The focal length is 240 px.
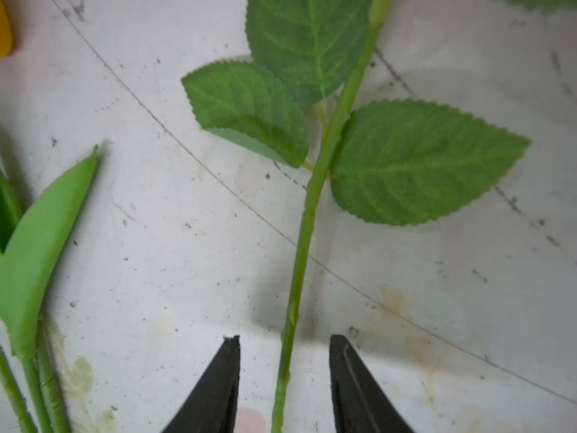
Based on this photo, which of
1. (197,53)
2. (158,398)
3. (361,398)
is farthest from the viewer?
(158,398)

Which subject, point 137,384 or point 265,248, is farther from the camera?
point 137,384

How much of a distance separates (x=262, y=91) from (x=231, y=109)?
1.2 centimetres

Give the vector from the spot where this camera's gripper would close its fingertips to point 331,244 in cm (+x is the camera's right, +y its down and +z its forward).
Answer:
(1.9, -3.8, 0.0)

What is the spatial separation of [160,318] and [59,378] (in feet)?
0.277

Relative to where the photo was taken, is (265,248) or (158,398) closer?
(265,248)

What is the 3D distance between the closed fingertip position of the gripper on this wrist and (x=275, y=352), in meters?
0.019

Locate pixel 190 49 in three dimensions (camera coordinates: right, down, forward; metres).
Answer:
(-0.037, -0.058, 0.088)

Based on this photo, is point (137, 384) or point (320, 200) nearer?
point (320, 200)

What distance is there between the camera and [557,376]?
0.095m

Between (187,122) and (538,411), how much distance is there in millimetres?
174

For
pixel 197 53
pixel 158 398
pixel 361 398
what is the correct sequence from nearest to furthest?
pixel 361 398, pixel 197 53, pixel 158 398

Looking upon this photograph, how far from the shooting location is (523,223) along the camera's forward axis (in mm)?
85

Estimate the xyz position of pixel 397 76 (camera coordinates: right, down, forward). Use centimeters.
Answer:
(3.6, -4.3, 8.0)

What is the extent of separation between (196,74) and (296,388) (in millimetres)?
129

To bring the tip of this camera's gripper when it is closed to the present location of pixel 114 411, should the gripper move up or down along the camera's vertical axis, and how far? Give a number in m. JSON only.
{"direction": "down", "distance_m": 0.055}

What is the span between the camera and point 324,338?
0.106 metres

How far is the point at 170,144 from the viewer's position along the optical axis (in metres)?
0.098

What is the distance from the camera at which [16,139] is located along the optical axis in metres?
0.108

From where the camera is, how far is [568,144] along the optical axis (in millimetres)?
78

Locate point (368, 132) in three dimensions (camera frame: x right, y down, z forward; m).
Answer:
(0.024, -0.023, 0.073)

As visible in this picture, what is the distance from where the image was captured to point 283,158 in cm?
8.2

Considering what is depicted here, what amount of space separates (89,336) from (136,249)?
6.0cm

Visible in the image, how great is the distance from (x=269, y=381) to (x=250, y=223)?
0.073 m

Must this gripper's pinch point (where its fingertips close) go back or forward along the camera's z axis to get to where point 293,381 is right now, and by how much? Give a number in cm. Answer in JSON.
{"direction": "forward", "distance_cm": 1.8}

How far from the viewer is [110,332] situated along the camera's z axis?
0.125 meters

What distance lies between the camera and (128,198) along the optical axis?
106 mm
